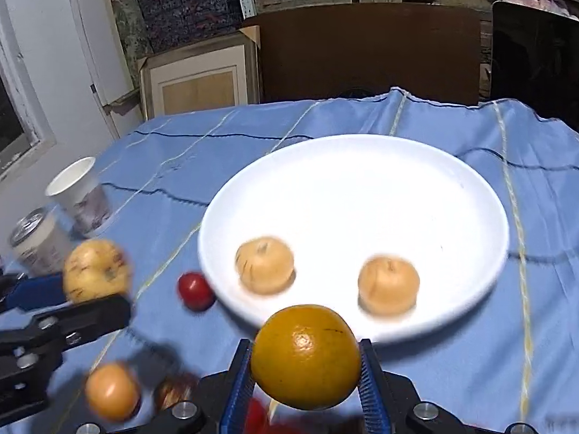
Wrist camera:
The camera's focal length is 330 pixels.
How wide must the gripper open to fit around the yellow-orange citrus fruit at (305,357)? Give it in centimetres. ~3.7 cm.
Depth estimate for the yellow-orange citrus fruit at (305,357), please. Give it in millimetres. ~100 mm.
